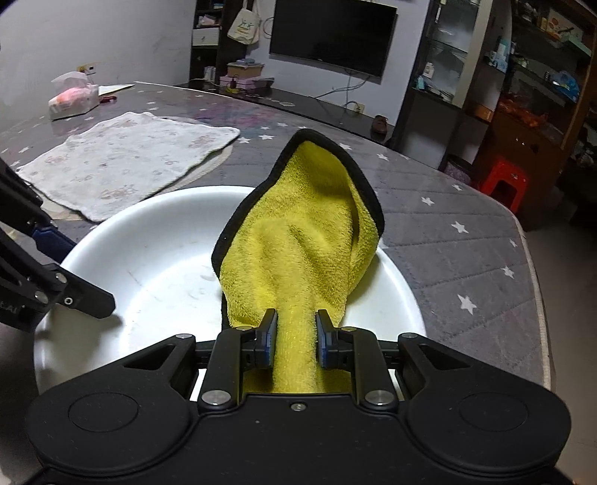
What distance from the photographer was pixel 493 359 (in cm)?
17.7

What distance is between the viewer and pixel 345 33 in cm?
167.3

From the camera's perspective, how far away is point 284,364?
0.385 ft

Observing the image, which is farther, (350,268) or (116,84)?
(116,84)

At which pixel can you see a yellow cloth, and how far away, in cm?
(310, 257), 16.3 cm

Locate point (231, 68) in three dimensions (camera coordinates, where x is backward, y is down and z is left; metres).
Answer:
(-2.034, -1.565, 0.582)

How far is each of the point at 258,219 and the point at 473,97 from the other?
1991mm

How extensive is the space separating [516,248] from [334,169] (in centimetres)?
33.3

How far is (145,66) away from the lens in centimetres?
171.7

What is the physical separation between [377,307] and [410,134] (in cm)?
206.5

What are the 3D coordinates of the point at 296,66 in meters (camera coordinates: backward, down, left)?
(-2.060, -1.571, 0.020)

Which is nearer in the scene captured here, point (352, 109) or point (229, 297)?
point (229, 297)

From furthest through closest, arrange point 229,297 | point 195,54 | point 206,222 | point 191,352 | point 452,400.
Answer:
point 195,54 → point 206,222 → point 229,297 → point 191,352 → point 452,400

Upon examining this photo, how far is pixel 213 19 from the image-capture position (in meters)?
1.799

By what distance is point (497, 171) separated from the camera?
145.0cm

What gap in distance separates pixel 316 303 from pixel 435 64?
1.882 meters

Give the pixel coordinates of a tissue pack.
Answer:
[73,99]

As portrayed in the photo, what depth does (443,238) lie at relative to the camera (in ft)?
0.952

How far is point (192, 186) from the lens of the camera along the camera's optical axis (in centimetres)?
28.1
